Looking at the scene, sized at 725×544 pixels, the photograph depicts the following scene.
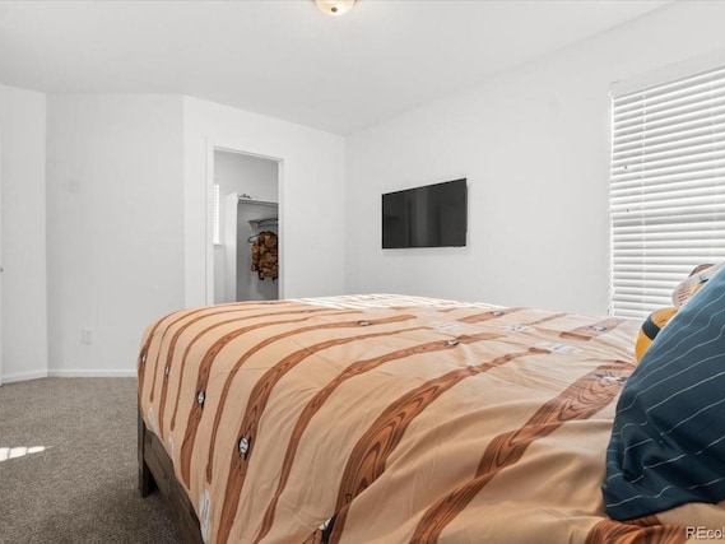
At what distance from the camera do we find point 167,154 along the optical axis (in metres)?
3.62

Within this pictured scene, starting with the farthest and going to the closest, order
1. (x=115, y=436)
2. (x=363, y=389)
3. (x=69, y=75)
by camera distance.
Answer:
(x=69, y=75), (x=115, y=436), (x=363, y=389)

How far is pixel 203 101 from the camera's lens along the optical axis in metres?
3.72

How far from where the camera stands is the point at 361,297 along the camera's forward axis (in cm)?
224

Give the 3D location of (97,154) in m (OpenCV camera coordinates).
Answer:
(-2.32, -1.02, 3.54)

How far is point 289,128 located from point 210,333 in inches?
140

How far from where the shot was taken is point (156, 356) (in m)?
1.54

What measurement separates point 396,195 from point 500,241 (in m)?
1.24

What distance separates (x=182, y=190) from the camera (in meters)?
3.64

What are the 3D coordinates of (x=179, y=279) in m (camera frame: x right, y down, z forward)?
(-1.65, 0.07, 3.64)

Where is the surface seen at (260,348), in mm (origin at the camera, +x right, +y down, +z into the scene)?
(-248, 186, 988)

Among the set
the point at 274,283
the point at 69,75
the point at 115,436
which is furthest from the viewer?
the point at 274,283

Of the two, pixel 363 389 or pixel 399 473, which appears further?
pixel 363 389

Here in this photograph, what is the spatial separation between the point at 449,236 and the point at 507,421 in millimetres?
3073

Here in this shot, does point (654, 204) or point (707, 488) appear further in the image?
point (654, 204)

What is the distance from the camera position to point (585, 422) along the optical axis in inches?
22.0

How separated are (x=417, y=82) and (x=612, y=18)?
55.0 inches

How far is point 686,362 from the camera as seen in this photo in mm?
474

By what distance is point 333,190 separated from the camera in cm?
468

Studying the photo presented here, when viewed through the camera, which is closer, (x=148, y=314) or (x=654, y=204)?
(x=654, y=204)

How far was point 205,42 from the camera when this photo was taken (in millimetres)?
2797

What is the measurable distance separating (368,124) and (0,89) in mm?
3202

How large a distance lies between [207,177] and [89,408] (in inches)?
82.9
